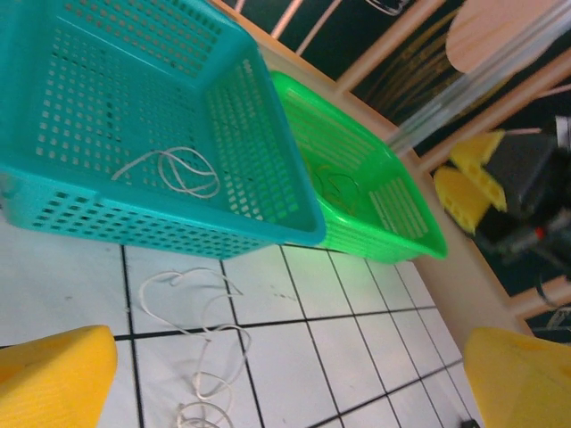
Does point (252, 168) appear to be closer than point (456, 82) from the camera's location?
Yes

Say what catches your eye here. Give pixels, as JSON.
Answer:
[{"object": "teal basket", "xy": [134, 214]}]

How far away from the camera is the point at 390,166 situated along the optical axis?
70.0 centimetres

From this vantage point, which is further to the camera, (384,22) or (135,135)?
(384,22)

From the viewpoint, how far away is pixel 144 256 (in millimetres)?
302

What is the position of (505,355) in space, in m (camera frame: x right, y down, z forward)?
(0.050, 0.031, 0.079)

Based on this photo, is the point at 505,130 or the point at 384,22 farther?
the point at 505,130

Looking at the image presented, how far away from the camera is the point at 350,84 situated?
664 millimetres

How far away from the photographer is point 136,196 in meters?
0.197

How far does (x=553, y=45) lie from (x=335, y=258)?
610mm

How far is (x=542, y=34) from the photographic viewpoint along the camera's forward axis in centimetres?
66.8

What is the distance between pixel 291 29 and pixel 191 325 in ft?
1.479

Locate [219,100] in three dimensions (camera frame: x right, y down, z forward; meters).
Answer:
(-0.085, -0.154, 0.467)

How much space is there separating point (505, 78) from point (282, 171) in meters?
0.624

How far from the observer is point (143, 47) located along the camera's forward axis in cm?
44.1

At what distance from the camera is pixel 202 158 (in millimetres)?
421

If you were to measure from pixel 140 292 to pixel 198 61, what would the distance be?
342 millimetres

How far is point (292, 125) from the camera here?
575mm
